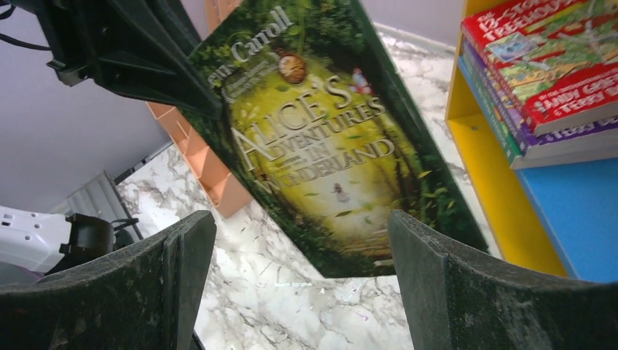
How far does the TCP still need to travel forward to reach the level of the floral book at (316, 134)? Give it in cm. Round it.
6 cm
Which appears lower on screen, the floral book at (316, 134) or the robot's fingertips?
the robot's fingertips
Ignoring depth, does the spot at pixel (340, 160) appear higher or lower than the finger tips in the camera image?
higher
